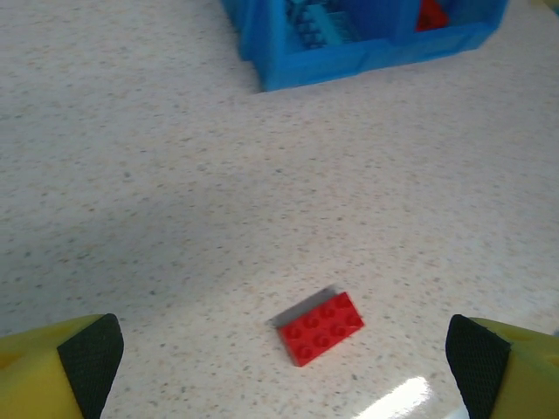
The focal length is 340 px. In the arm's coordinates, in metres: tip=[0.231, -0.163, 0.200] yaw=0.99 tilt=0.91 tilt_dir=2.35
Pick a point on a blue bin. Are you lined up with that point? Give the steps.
Blue bin: pixel (300, 43)
Going straight down, the gripper lands at: (221, 347)
Offset right in the image ≈ 0.064 m
Offset up in the image ≈ 0.329 m
Image right, in the arm's axes = (cos(yaw), sin(yaw)) = (cos(0.99), sin(0.99)) = (0.549, 0.836)
Image up, in the arm's axes = (-sin(yaw), cos(yaw)) = (-0.836, 0.549)
Move = offset right × image right + offset up × image up = 0.064 × (0.549, 0.836) + 0.329 × (-0.836, 0.549) = (-0.240, 0.234) m
New position = tip + move = (0.231, -0.163) + (-0.240, 0.234) = (-0.009, 0.071) m
Distance to move = √((-0.240)² + 0.234²) = 0.335 m
Lined up (within 0.02 m)? 0.335 ≥ 0.02, so no
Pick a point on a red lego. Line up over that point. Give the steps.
Red lego: pixel (328, 323)
Going straight down, the gripper lands at: (221, 347)
Offset right in the image ≈ 0.081 m
Offset up in the image ≈ 0.019 m
Image right, in the arm's axes = (cos(yaw), sin(yaw)) = (cos(0.99), sin(0.99)) = (0.549, 0.836)
Image up, in the arm's axes = (-sin(yaw), cos(yaw)) = (-0.836, 0.549)
Move = offset right × image right + offset up × image up = 0.081 × (0.549, 0.836) + 0.019 × (-0.836, 0.549) = (0.029, 0.078) m
New position = tip + move = (0.231, -0.163) + (0.029, 0.078) = (0.260, -0.085) m
Distance to move = √(0.029² + 0.078²) = 0.083 m
Lined up before the move (within 0.02 m)? 0.083 ≥ 0.02, so no
